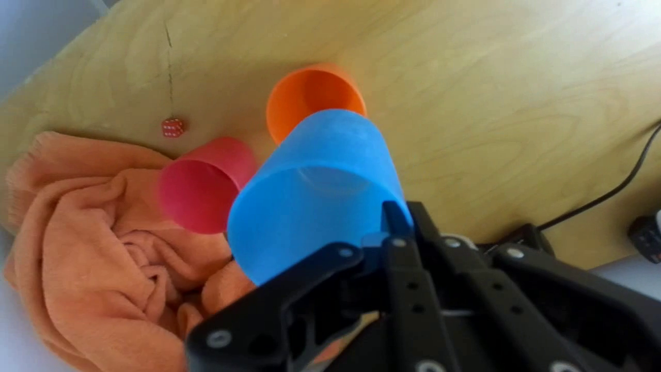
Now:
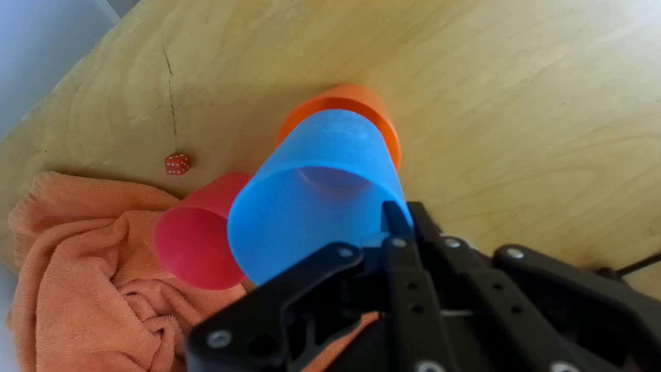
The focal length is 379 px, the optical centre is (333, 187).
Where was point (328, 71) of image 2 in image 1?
[308, 51]
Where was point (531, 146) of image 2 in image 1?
[471, 121]
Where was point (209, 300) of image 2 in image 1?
[197, 253]
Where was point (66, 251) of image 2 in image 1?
[70, 202]
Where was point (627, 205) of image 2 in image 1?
[544, 172]
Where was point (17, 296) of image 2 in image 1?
[20, 243]
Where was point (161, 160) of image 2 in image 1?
[158, 123]
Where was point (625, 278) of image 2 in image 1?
[543, 233]
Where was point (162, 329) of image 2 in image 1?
[155, 276]
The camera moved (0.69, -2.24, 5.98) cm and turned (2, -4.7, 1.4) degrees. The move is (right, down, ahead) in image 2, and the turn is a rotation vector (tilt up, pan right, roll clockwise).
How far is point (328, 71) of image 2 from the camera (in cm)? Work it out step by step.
In image 1: (308, 51)
Lens distortion: small
With the camera's turn undone = (308, 51) rotated by (-2, 4.7, -1.4) degrees = (336, 66)
Disparity in x = 336 − 328 = 8 px, too small to triangulate
Depth by eye ≈ 29.2 cm
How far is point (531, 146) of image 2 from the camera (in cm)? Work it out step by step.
In image 1: (471, 121)
Lens distortion: small
With the camera's turn undone = (471, 121) rotated by (-2, 4.7, -1.4) degrees = (505, 129)
Disparity in x = 505 − 531 = -26 px
Pixels from centre = 505 − 333 = 172 px
Depth = (focal length × move right − pixels from centre × move ahead) / disparity = (379 × 0.69 − 172 × 5.98) / (-26) = (261.51 − 1028.56) / (-26) = -767.05 / (-26) = 29.5 cm
